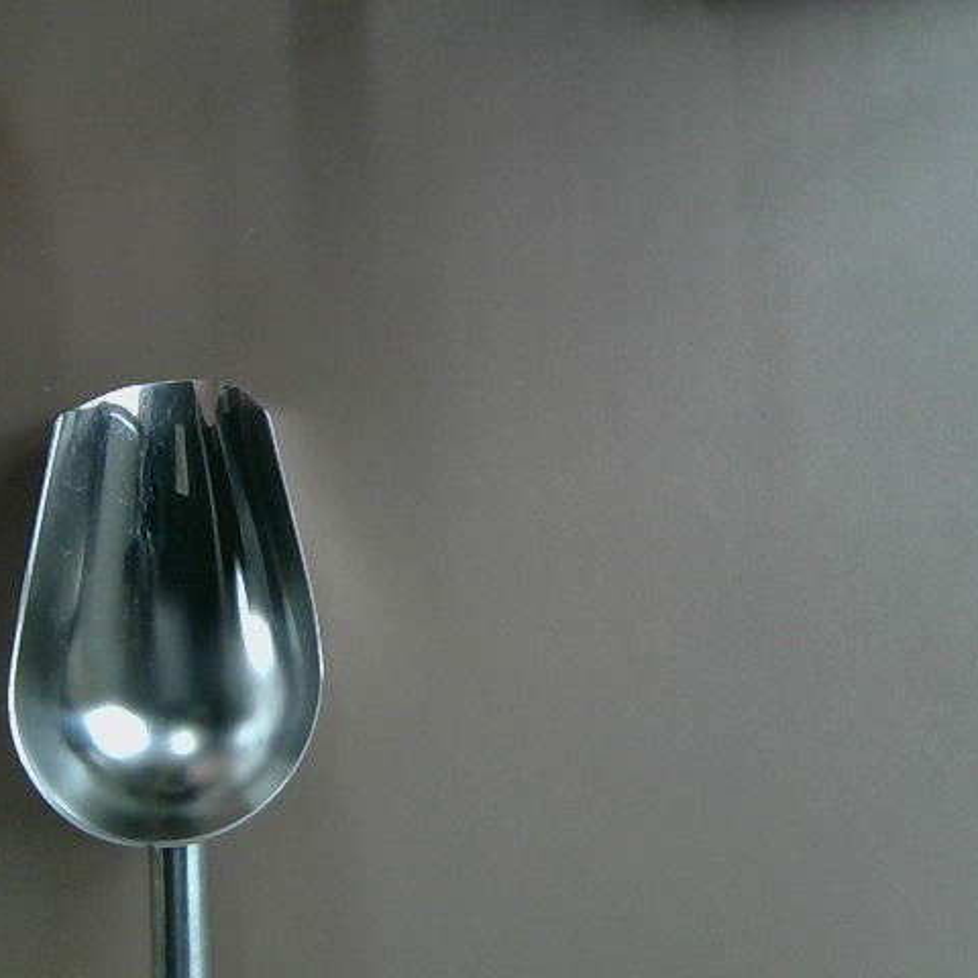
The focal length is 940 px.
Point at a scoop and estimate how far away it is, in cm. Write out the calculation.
Location: (164, 612)
Endpoints: (13, 657), (320, 698)
Span in pixels = √((320 - 13)² + (698 - 657)²) = 310 px
Real span ≈ 9.9 cm
Distance from the camera = focal length · real span / span in pixels = 940 · 9.9 / 310 = 30.0 cm
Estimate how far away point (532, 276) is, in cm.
33.4
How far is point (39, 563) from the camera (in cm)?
30.4
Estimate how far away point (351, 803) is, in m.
0.343
